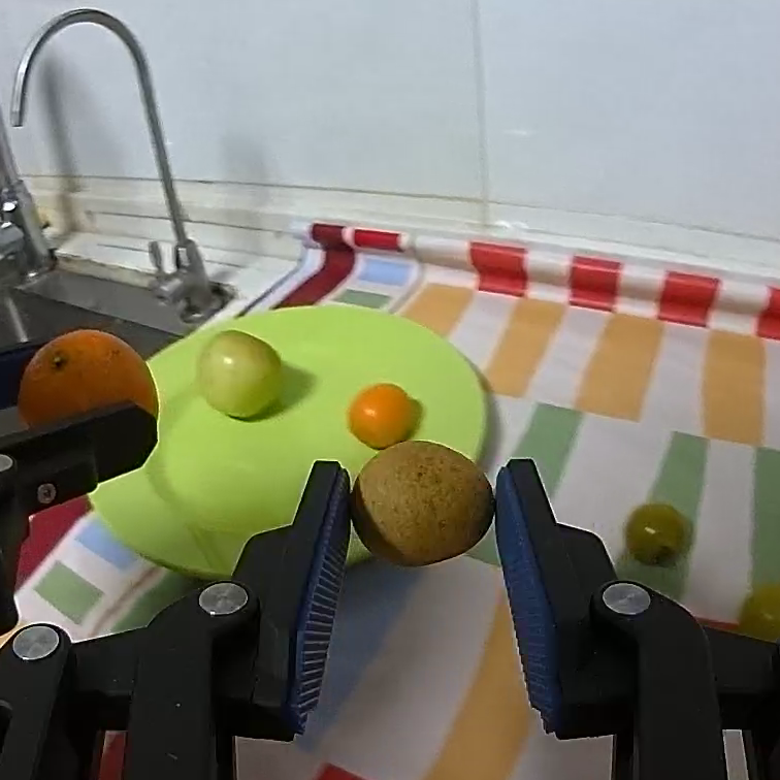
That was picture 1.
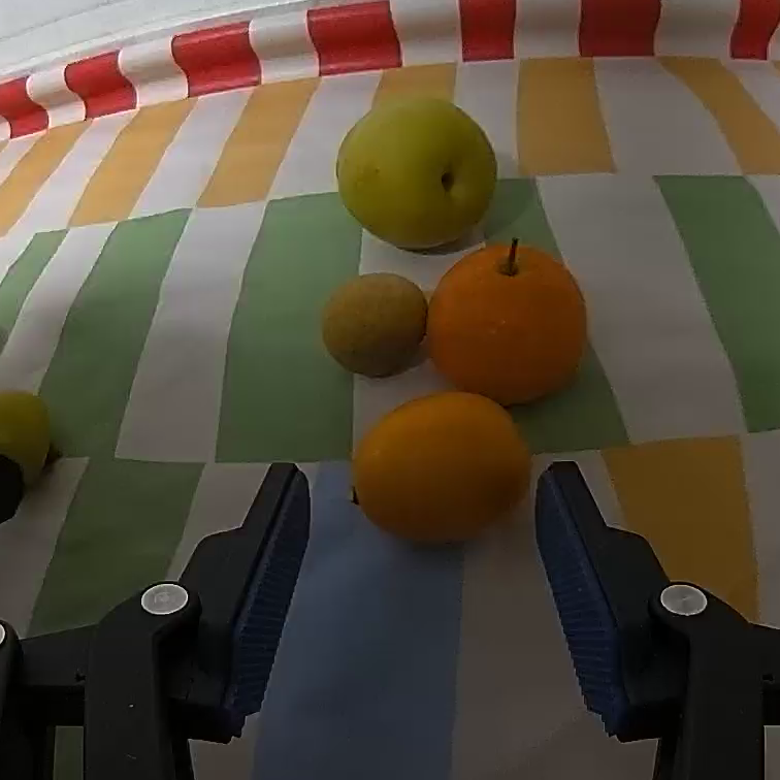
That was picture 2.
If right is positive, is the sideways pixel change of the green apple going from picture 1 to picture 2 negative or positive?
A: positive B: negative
A
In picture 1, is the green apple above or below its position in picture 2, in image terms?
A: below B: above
A
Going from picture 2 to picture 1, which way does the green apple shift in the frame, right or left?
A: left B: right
A
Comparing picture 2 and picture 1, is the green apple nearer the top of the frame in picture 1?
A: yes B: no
B
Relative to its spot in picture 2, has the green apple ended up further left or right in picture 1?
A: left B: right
A
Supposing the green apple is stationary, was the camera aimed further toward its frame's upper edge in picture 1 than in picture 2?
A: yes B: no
A
